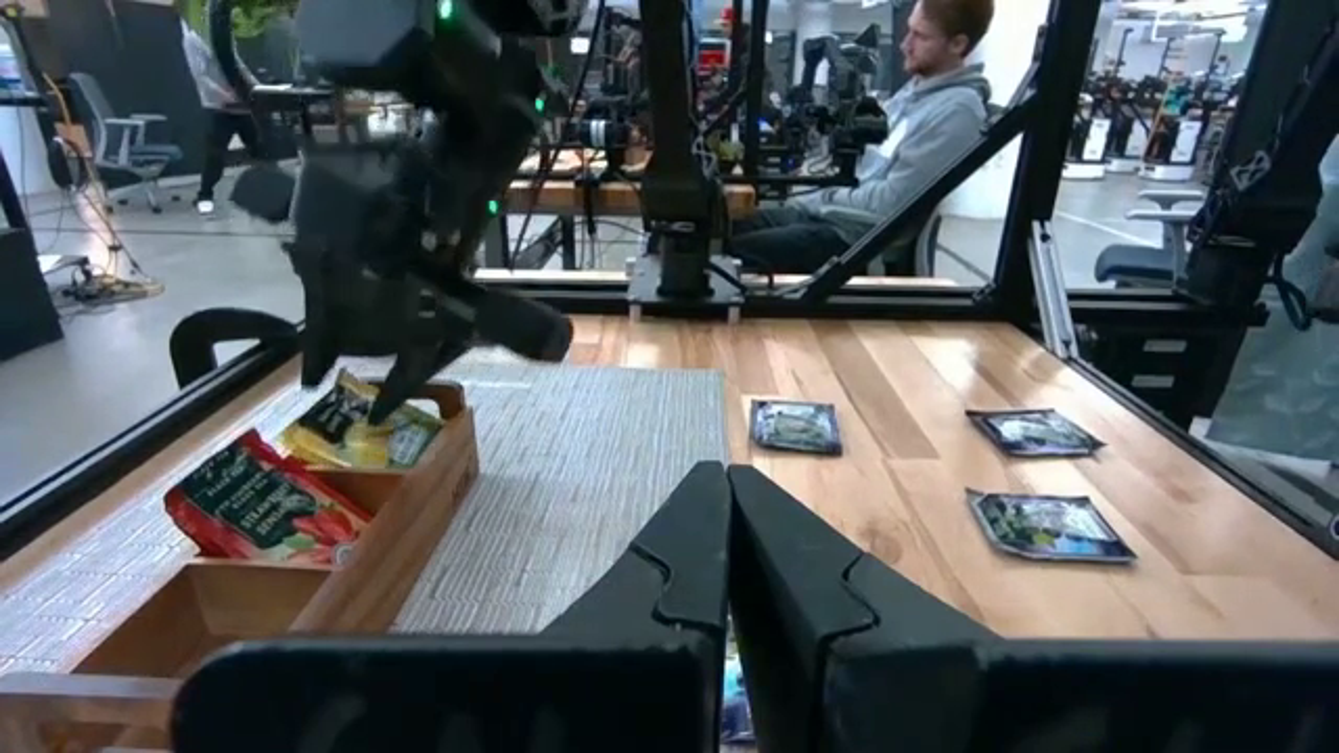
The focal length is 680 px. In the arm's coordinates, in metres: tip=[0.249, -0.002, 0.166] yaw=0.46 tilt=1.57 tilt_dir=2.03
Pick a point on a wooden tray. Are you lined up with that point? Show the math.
Wooden tray: pixel (99, 708)
Where the gripper would land if lowered vertically: below the picture
Offset right in the picture ≈ -0.191 m
Offset up in the picture ≈ 0.067 m
Picture right, in the arm's axes = (cos(yaw), sin(yaw)) = (cos(0.46), sin(0.46)) = (0.896, 0.444)
Picture up, in the arm's axes = (-sin(yaw), cos(yaw)) = (-0.444, 0.896)
Move = offset right × picture right + offset up × picture up = -0.191 × (0.896, 0.444) + 0.067 × (-0.444, 0.896) = (-0.201, -0.025) m
New position = tip + move = (0.249, -0.002) + (-0.201, -0.025) = (0.048, -0.027) m
Distance to move = √((-0.201)² + (-0.025)²) = 0.203 m
Lined up (within 0.02 m)? 0.203 ≥ 0.02, so no
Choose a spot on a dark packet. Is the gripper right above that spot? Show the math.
Dark packet: pixel (791, 427)
Where the gripper would land if lowered vertically: below the picture
Offset right in the picture ≈ 0.078 m
Offset up in the picture ≈ 0.375 m
Picture right, in the arm's axes = (cos(yaw), sin(yaw)) = (cos(0.46), sin(0.46)) = (0.896, 0.444)
Picture up, in the arm's axes = (-sin(yaw), cos(yaw)) = (-0.444, 0.896)
Move = offset right × picture right + offset up × picture up = 0.078 × (0.896, 0.444) + 0.375 × (-0.444, 0.896) = (-0.097, 0.371) m
New position = tip + move = (0.249, -0.002) + (-0.097, 0.371) = (0.152, 0.369) m
Distance to move = √((-0.097)² + 0.371²) = 0.383 m
Lined up (within 0.02 m)? 0.383 ≥ 0.02, so no
